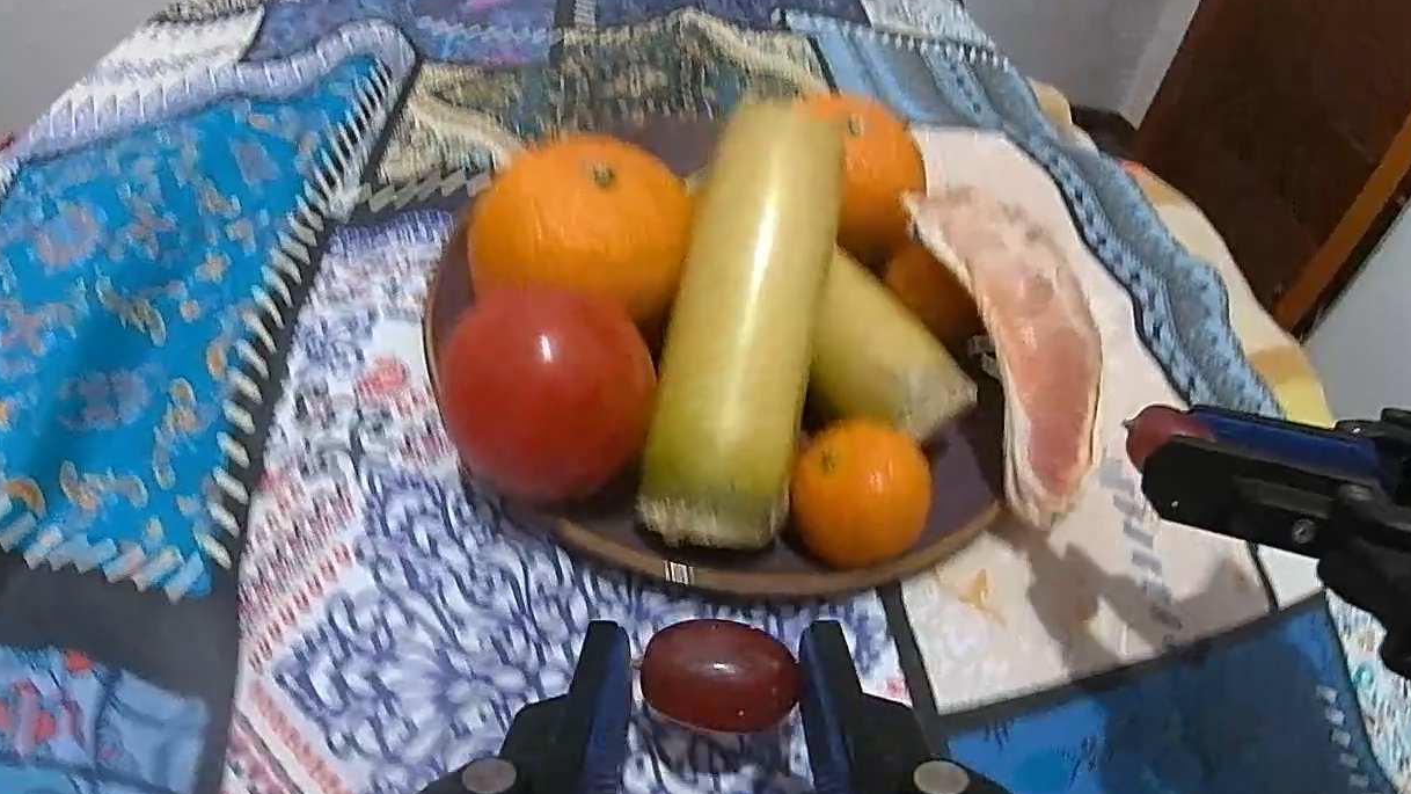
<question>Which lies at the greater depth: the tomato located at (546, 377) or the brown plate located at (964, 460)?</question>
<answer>The brown plate is the farther one.</answer>
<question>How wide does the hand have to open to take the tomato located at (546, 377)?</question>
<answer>Somewhere near 1.8in.</answer>
